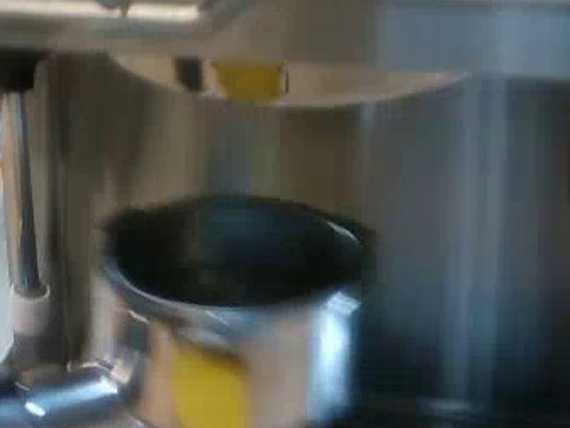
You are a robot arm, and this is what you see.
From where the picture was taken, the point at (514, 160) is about 28.9 centimeters away.
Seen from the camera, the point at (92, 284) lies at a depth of 33.3 centimeters.
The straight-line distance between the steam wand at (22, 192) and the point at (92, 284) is 4.1 centimeters.
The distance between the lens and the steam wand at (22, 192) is 31.0 centimeters.
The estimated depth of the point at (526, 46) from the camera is 16.0 centimeters.
